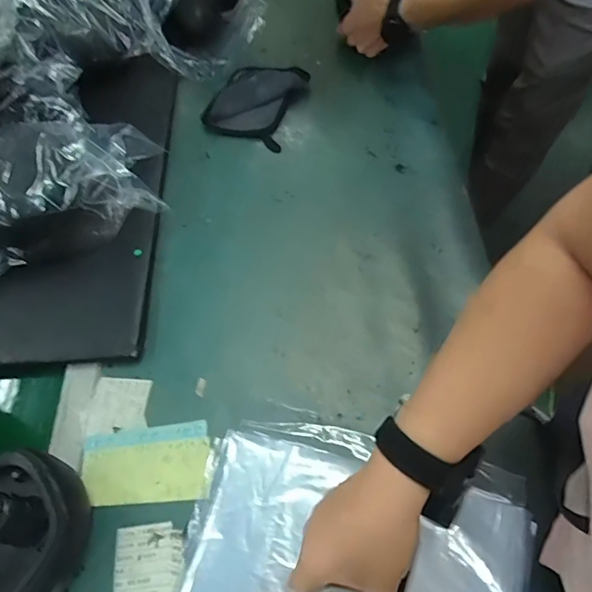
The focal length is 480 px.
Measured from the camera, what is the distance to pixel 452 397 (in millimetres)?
332

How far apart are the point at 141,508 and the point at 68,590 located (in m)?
0.094

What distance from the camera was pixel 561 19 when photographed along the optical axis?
86.0cm

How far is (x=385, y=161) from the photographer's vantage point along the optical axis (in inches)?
28.54

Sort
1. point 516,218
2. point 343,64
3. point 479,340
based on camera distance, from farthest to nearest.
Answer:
point 516,218 > point 343,64 > point 479,340

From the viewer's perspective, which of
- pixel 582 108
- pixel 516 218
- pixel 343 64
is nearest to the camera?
pixel 343 64

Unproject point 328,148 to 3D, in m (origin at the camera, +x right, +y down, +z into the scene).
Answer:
(0.050, -0.230, 0.742)

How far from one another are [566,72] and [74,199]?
2.899ft

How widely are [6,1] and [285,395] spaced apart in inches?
26.78

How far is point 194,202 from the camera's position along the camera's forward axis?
27.69 inches

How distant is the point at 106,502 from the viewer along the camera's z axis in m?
0.499

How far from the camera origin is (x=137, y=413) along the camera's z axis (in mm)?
550

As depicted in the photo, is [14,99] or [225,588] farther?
[14,99]

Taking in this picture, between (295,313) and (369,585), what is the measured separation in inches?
13.11

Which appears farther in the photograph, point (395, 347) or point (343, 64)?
point (343, 64)

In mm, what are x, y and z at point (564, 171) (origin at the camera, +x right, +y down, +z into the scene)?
(648, -300, 1149)

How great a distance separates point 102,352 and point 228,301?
164 millimetres

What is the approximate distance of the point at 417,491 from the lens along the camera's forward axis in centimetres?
31.7

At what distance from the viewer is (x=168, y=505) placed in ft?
1.628

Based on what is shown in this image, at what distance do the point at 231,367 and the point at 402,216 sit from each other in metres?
0.313

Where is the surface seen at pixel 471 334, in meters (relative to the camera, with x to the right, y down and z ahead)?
(0.122, 0.027, 0.331)

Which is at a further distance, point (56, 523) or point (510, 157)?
point (510, 157)

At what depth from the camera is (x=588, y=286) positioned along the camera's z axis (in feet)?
0.991
